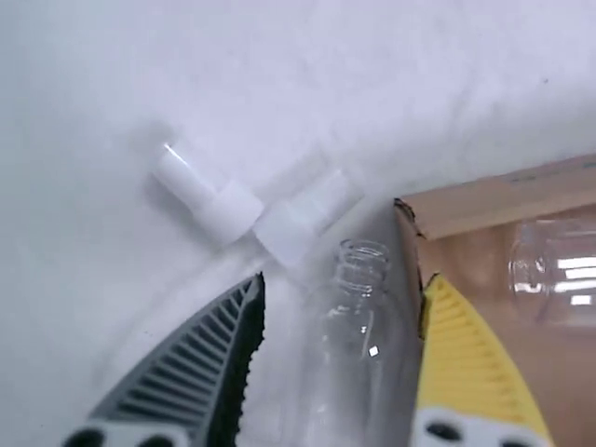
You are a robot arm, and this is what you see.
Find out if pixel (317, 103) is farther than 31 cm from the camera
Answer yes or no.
No
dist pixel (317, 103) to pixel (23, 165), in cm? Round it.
13 cm
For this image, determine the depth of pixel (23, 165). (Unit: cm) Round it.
18 cm
